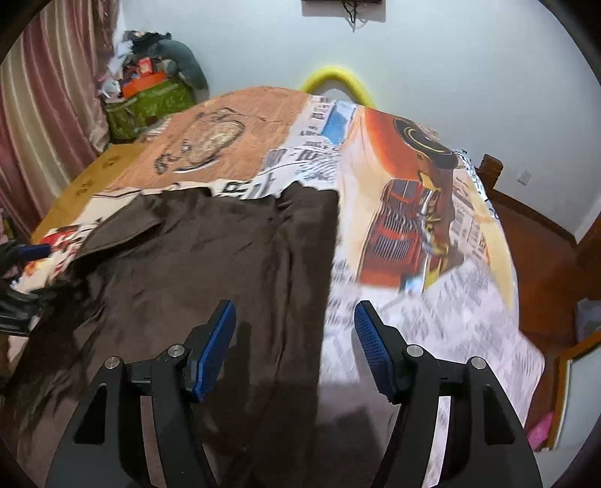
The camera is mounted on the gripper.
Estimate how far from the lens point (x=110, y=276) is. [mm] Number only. 165
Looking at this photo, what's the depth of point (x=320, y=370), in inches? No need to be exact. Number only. 5
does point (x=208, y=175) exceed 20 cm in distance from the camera Yes.
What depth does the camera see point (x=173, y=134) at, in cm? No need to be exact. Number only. 49
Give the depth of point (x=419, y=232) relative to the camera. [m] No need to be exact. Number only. 0.19
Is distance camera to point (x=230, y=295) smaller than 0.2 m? Yes.
